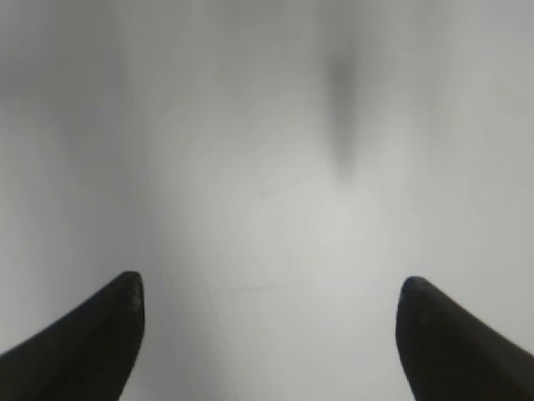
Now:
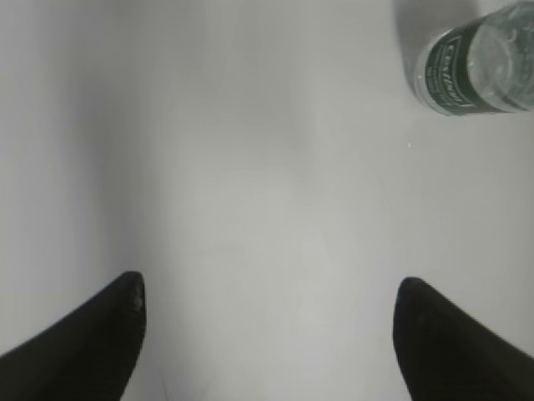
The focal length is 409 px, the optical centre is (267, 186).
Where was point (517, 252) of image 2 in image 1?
out of view
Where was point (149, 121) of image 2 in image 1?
[120, 98]
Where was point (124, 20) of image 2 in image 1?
out of view
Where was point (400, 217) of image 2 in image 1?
[524, 263]
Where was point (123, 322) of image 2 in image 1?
on the gripper
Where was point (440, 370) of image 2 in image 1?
on the gripper
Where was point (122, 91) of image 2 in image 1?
[68, 43]
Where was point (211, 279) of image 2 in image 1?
[225, 326]
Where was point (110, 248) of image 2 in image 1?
[78, 280]
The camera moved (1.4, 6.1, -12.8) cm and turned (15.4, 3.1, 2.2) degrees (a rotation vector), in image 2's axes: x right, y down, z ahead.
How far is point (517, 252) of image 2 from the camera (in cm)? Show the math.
Match in image 1: out of view, so can't triangulate
Depth by eye ≈ 32.3 cm
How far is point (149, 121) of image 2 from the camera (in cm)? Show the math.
Match in image 1: (120, 98)
Lens distortion: small
Without the rotation = (120, 98) rotated by (-15.4, -3.1, -2.2) degrees = (96, 215)
Parallax in y = 215 − 121 = 94 px
Pixels from centre = 215 − 186 = 29 px
Depth = (focal length × move down − pixels from centre × move ahead) ÷ parallax = (409 × 6.1 − 29 × (-12.8)) ÷ 94 = (2494.9 − (-371.2)) ÷ 94 = 2866.1 ÷ 94 = 30.5 cm
